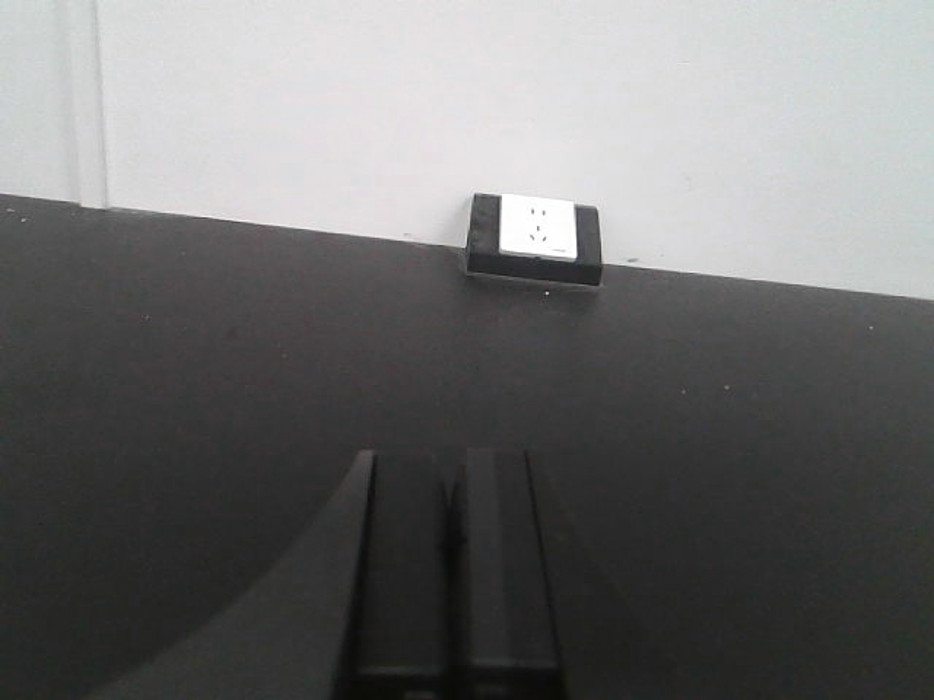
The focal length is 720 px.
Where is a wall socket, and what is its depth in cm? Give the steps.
Pixel: (536, 225)
Opposite edges: (499, 223), (575, 231)
Apparent span = √((575 - 499)² + (231 - 223)²) = 76 px
Real span ≈ 8.4 cm
Distance from the camera = focal length · real span / apparent span = 720 · 8.4 / 76 = 79.6 cm
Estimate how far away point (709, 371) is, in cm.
61.1
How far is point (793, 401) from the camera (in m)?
0.577
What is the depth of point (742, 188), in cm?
83.2
